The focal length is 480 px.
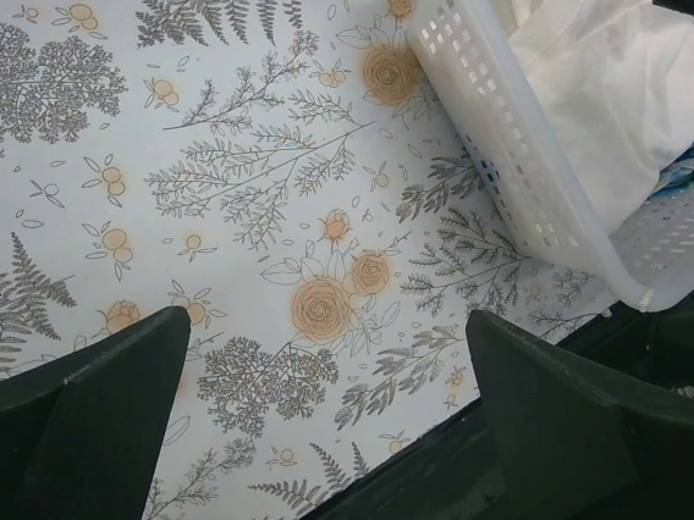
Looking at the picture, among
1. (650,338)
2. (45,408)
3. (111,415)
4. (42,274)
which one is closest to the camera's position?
(45,408)

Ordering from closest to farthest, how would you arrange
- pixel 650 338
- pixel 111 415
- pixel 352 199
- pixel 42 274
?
1. pixel 111 415
2. pixel 42 274
3. pixel 352 199
4. pixel 650 338

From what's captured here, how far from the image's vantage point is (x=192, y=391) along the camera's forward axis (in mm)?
271

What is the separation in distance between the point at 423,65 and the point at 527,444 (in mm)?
294

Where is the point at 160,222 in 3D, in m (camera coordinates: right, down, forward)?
(-0.108, -0.021, 0.273)

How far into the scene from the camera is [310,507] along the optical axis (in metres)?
0.290

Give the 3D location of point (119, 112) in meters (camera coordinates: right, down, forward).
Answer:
(-0.131, -0.085, 0.271)

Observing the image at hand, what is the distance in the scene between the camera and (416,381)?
12.80 inches

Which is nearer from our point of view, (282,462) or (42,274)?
(42,274)

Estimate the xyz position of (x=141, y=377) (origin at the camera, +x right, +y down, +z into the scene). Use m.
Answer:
(-0.050, 0.028, 0.113)

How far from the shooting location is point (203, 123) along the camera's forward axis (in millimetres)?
288

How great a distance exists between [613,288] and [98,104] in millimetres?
306

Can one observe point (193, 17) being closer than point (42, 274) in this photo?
No

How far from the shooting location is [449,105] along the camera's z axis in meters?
0.338

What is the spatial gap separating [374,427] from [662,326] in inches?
10.18

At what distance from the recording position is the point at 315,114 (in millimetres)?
317

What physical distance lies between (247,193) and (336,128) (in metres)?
0.076

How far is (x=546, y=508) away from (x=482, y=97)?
241 mm

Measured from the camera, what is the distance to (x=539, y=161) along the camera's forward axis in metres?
0.262

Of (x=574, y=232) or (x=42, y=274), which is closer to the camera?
(x=42, y=274)

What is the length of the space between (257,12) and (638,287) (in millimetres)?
282

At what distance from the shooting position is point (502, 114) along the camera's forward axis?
271mm

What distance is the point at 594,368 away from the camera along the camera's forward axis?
98 mm
